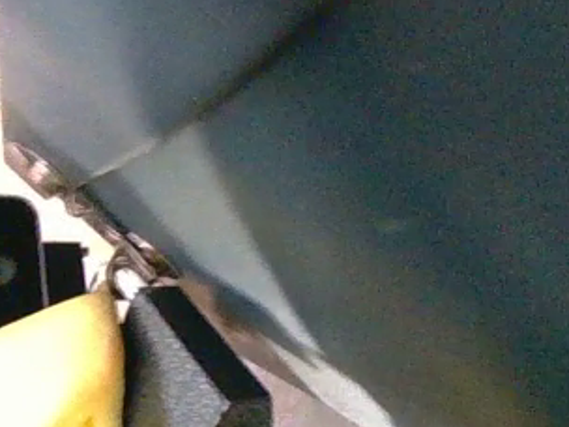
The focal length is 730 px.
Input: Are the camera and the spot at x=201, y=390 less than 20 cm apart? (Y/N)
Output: Y.
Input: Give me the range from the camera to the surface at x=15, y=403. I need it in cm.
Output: 10.8 cm.
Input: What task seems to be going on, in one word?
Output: Grasping
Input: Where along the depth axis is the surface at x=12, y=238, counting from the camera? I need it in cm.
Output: 19.4 cm.
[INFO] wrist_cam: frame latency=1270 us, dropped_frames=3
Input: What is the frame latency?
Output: The frame latency is 1270 us.
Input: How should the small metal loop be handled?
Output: Grip gently, without yanking.
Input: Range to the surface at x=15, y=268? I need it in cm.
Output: 19.2 cm.
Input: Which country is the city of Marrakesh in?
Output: Marrakesh is in Morocco.
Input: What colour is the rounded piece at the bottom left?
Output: The rounded piece at the bottom left is yellow.
